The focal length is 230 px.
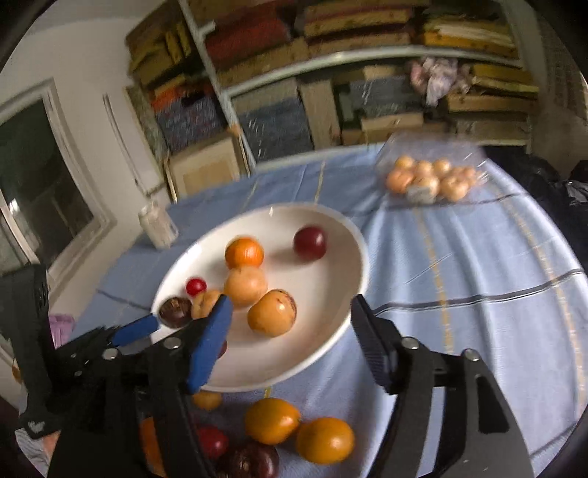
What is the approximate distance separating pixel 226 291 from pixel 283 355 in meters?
0.08

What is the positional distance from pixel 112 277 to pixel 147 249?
0.11 metres

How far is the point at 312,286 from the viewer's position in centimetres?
22.6

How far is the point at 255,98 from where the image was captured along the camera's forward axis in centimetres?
107.2

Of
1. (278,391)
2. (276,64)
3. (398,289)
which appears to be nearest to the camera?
(278,391)

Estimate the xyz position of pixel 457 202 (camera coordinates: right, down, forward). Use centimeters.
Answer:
(23.7, -5.6, 25.2)

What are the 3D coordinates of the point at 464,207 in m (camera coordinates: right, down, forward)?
(0.239, -0.047, 0.240)

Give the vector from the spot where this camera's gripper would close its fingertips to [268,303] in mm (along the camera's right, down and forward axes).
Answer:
(-19, 14, 51)

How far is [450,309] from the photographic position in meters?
0.16

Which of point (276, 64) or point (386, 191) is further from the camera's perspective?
point (276, 64)

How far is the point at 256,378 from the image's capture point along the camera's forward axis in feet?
0.49

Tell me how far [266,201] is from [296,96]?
0.93 metres

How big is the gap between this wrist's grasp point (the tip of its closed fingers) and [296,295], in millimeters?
97

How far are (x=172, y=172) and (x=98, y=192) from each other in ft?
1.78

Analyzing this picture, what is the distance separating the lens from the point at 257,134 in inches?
47.56

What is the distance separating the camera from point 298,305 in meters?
0.21

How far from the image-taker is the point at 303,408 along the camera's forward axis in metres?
0.14

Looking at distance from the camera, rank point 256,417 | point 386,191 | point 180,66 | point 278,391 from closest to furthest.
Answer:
point 256,417, point 278,391, point 386,191, point 180,66

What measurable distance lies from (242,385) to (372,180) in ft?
1.17

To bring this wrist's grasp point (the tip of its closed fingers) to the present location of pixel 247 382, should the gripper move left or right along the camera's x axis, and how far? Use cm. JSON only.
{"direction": "left", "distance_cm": 3.2}

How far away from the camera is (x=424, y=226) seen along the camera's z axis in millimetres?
244

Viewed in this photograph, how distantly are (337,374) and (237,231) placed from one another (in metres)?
0.24

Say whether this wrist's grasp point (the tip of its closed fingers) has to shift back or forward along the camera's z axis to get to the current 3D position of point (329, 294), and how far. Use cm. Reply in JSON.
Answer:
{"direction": "forward", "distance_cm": 7.8}

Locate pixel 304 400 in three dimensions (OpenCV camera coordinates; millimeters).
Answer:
(11, 123, 144)

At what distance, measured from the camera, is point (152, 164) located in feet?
4.32

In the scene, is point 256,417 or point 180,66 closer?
point 256,417
